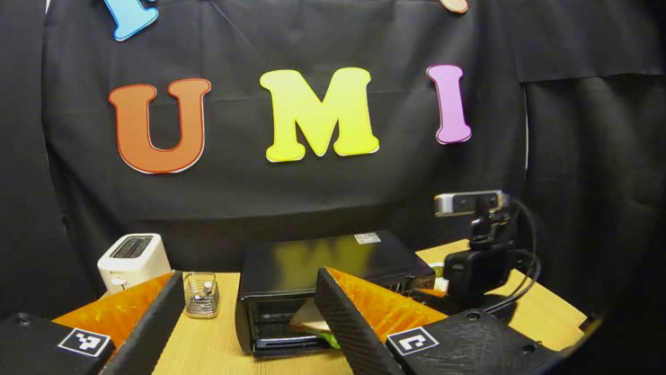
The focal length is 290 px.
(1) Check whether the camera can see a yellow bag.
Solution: no
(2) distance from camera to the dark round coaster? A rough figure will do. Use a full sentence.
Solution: I can't find the dark round coaster in this picture.
(3) What's the distance from my viewpoint to the point at x=415, y=16? A rough figure will do. Use a full sentence.
Solution: Looking through the camera, the point at x=415, y=16 is about 0.73 m away.
(4) Who's farther from the camera here, the point at x=418, y=325 or the white toaster? Use a full sentence.
Solution: Between the white toaster and the point at x=418, y=325, the one that lies farther from the camera is the white toaster.
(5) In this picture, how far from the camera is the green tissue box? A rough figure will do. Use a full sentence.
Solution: There isn't a green tissue box in this view.
